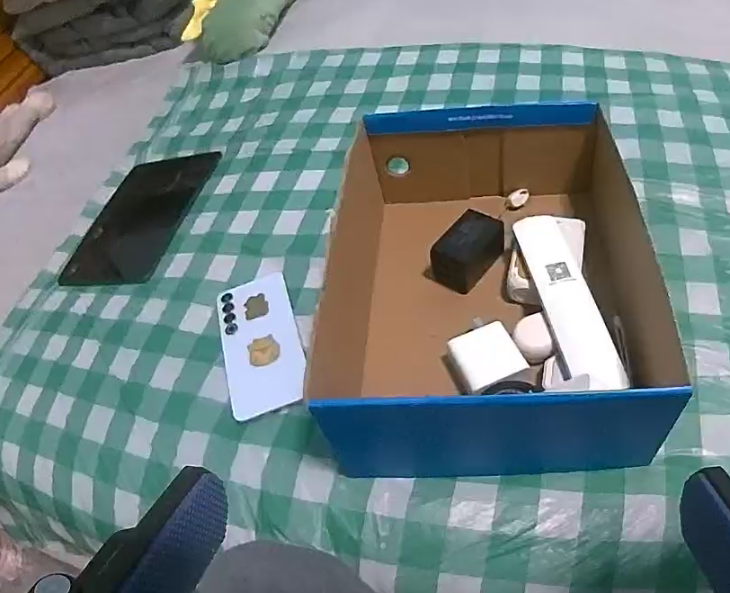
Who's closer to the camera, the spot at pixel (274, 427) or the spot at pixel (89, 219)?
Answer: the spot at pixel (274, 427)
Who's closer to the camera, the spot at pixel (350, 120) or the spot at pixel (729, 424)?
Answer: the spot at pixel (729, 424)
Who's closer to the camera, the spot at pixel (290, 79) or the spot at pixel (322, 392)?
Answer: the spot at pixel (322, 392)
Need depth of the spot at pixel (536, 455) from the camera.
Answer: about 345 millimetres
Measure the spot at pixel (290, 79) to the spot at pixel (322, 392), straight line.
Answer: about 615 millimetres
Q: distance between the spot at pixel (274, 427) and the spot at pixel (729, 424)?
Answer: about 364 millimetres
